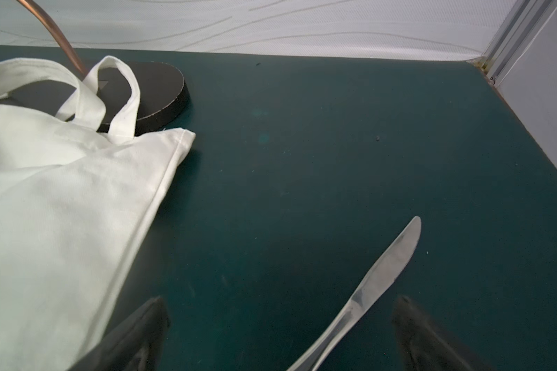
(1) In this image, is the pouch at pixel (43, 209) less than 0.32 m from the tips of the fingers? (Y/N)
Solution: Y
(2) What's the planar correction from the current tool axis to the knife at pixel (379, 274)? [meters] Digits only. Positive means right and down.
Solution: 0.078, 0.053
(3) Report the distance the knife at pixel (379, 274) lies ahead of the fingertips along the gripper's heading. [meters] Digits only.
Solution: 0.071
